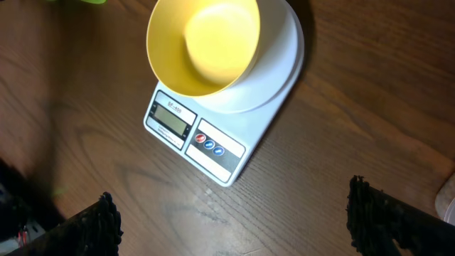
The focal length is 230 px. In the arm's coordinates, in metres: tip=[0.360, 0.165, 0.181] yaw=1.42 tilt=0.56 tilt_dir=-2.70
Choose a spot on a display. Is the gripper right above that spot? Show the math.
Display: at (163, 114)
Where the gripper would land: (279, 160)
Error right in the picture ≈ -0.147 m
Error up in the picture ≈ 0.056 m
Picture right, in the arm's axes = (cos(yaw), sin(yaw)) = (cos(1.42), sin(1.42)) = (0.150, 0.989)
Picture up, in the arm's axes = (-sin(yaw), cos(yaw)) = (-0.989, 0.150)
Move = error right * picture right + error up * picture up = -0.147 * (0.150, 0.989) + 0.056 * (-0.989, 0.150) = (-0.077, -0.137) m
Target = tip + move = (0.360, 0.165) + (-0.077, -0.137) = (0.283, 0.028) m
Distance to move = sqrt((-0.077)^2 + (-0.137)^2) = 0.157 m
Lined up (within 0.02 m)? 0.157 >= 0.02, so no
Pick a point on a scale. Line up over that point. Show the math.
Scale: at (210, 126)
Where the gripper would land: (279, 160)
Error right in the picture ≈ -0.079 m
Error up in the picture ≈ 0.040 m
Picture right, in the arm's axes = (cos(yaw), sin(yaw)) = (cos(1.42), sin(1.42)) = (0.150, 0.989)
Picture up, in the arm's axes = (-sin(yaw), cos(yaw)) = (-0.989, 0.150)
Move = error right * picture right + error up * picture up = -0.079 * (0.150, 0.989) + 0.040 * (-0.989, 0.150) = (-0.051, -0.072) m
Target = tip + move = (0.360, 0.165) + (-0.051, -0.072) = (0.309, 0.093) m
Distance to move = sqrt((-0.051)^2 + (-0.072)^2) = 0.088 m
Lined up before moving (within 0.02 m)? 0.088 >= 0.02, so no
